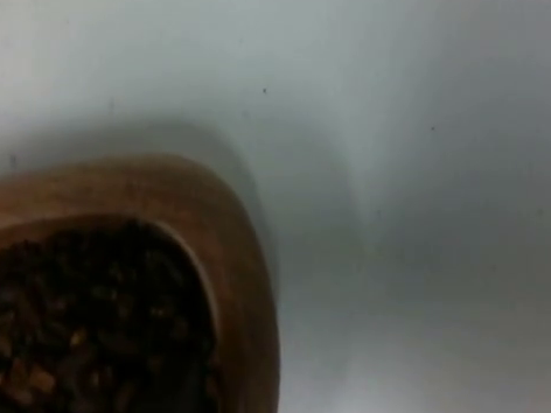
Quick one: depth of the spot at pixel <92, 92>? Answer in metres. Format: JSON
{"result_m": 0.140}

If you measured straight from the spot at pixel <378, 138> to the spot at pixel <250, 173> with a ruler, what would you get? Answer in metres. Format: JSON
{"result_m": 0.025}

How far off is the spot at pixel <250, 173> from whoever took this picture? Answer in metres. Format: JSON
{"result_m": 0.139}

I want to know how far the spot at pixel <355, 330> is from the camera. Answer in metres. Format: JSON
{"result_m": 0.142}

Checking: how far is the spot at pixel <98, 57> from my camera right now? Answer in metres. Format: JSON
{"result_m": 0.139}

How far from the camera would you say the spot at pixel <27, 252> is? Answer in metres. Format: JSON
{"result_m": 0.135}

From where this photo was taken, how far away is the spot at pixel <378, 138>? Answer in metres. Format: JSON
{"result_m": 0.136}

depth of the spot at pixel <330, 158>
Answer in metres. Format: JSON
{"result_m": 0.137}

